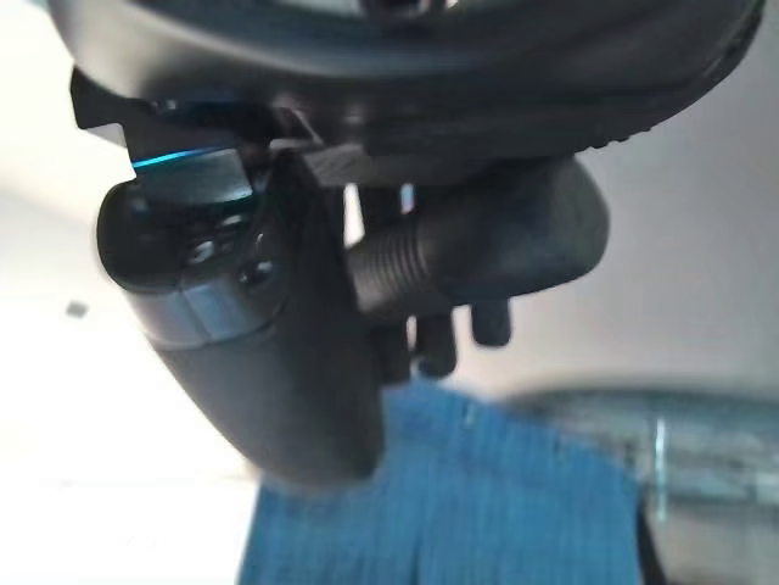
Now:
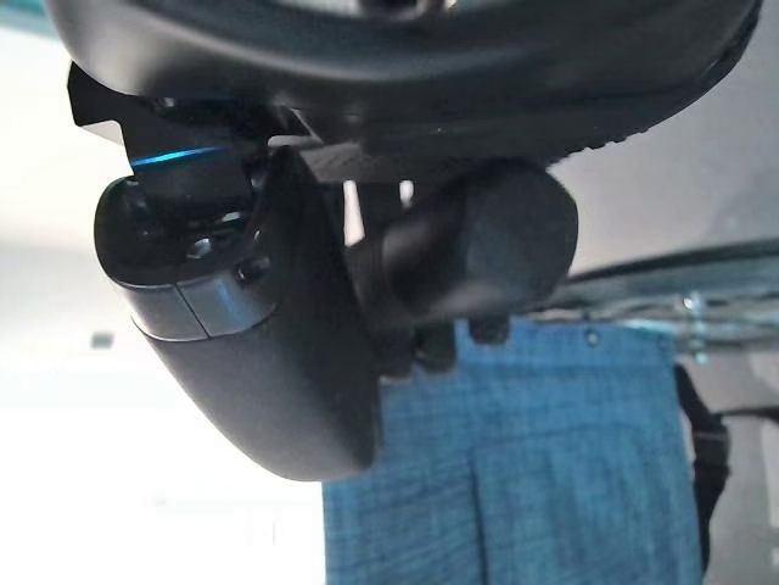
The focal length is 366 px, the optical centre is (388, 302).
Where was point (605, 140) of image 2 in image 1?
on the gripper
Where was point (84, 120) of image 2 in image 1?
on the gripper
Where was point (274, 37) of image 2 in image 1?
on the gripper
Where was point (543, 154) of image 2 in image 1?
on the gripper
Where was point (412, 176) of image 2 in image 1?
on the gripper
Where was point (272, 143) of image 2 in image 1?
on the gripper
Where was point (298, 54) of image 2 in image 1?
on the gripper
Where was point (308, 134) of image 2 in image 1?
on the gripper
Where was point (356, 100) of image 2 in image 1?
on the gripper
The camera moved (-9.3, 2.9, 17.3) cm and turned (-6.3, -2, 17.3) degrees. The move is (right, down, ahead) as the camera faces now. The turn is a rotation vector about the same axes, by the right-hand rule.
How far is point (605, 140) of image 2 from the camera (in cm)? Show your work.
In image 1: it moves with the camera, so can't triangulate
Estimated depth ≈ 6.1 cm
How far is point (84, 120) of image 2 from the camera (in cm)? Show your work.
In image 1: it moves with the camera, so can't triangulate
Estimated depth ≈ 5.5 cm
